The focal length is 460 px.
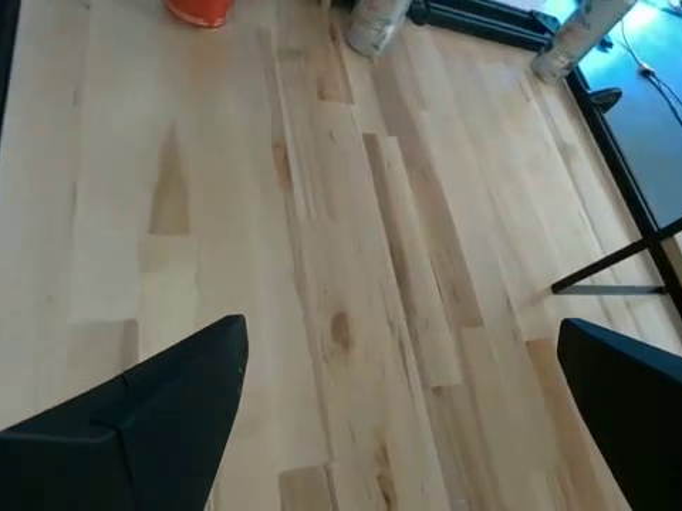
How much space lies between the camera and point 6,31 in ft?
1.349

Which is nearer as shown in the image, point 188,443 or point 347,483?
point 188,443

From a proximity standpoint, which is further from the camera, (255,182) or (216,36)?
(216,36)

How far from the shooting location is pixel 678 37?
3.376 metres

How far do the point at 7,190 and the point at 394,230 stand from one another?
1.052 feet

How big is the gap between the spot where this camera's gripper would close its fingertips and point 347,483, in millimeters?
279

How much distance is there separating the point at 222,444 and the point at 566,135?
0.704m

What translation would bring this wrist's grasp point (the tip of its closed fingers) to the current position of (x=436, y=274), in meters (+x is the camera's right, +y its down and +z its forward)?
(0.079, 0.001, 0.351)

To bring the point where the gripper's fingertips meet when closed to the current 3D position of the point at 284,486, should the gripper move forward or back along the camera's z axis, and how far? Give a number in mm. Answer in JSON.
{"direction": "forward", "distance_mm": 219}

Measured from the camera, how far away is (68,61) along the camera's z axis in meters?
0.420

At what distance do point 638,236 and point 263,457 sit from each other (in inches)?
22.57

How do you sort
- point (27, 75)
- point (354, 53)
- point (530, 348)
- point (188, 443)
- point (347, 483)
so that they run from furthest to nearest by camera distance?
point (354, 53), point (530, 348), point (27, 75), point (347, 483), point (188, 443)

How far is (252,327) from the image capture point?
1.218ft

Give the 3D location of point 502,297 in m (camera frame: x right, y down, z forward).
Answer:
(0.171, 0.044, 0.476)

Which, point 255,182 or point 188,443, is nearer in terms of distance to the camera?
point 188,443

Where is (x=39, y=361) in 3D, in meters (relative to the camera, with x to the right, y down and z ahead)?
(-0.196, 0.069, 0.312)

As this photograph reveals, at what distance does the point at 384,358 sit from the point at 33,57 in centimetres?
39.8

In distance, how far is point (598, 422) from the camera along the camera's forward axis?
0.089m

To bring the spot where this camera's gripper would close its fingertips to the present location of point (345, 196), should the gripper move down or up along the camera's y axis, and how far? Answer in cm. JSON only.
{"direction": "up", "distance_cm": 7.7}

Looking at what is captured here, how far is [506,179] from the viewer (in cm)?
56.5

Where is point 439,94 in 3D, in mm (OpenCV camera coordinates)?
(130, -211, 594)

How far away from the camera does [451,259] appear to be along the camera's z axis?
475mm

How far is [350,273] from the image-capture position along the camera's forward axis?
1.395 feet

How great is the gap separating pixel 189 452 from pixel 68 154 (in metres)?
0.376

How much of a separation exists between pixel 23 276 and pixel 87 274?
38 mm

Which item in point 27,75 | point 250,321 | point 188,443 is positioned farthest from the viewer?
point 27,75

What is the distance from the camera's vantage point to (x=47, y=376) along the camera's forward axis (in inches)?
12.20
